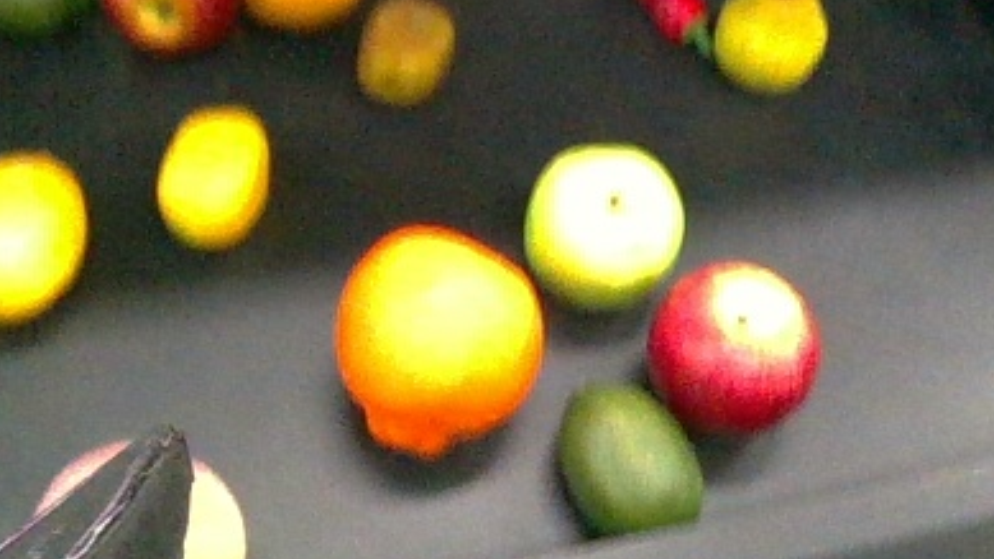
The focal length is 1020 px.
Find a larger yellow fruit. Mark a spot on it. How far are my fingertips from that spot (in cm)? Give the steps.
Where the fingertips would meet: at (592, 468), depth ≈ 10.0 cm
Larger yellow fruit: at (6, 238), depth ≈ 47.1 cm
Forward = object depth − fingertip depth = 47.1 − 10.0 = 37.1 cm
Right of the fingertips ≈ -24.3 cm
Down from the fingertips ≈ -2.3 cm
Distance = √(forward² + right² + down²) = √(37.1² + (-24.3)² + (-2.3)²) = 44.4 cm
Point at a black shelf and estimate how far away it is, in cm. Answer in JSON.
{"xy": [923, 228], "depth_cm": 62.6}
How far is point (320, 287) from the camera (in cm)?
53.6
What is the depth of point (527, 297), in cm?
47.1
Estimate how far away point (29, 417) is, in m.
0.472
